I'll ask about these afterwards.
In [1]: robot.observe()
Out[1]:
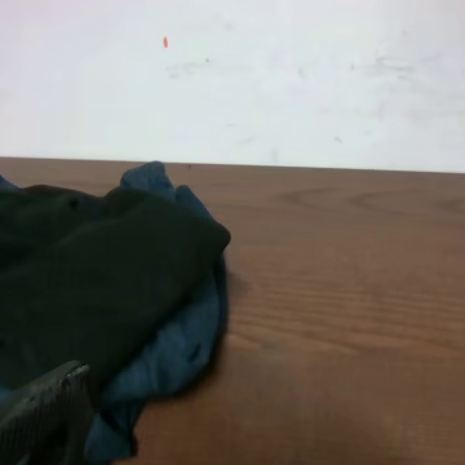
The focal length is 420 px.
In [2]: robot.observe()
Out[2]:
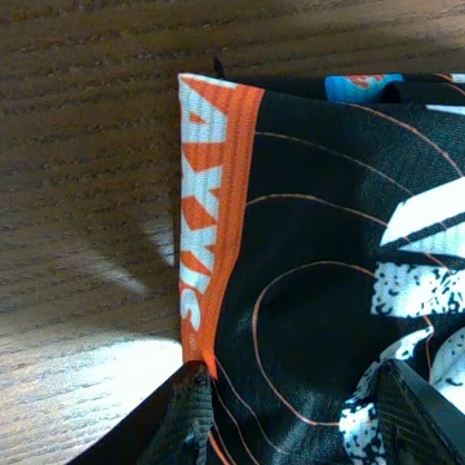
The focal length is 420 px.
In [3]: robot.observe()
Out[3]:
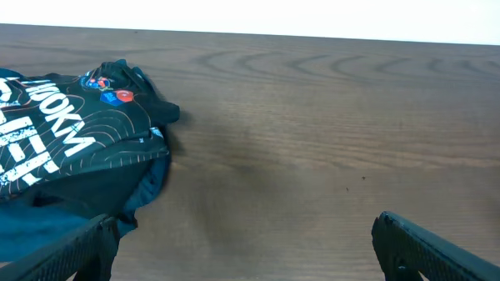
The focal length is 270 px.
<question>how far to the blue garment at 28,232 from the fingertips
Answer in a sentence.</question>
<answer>It's 35.6 cm.</answer>
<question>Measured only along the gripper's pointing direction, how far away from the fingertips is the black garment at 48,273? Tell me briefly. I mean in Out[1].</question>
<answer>13.5 cm in the pointing direction.</answer>
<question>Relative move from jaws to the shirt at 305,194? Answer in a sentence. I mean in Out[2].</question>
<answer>That's 0.3 cm right, 4.3 cm up and 0.6 cm forward.</answer>
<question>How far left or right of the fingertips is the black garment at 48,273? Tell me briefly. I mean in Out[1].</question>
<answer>Best guess: 14.2 cm left.</answer>
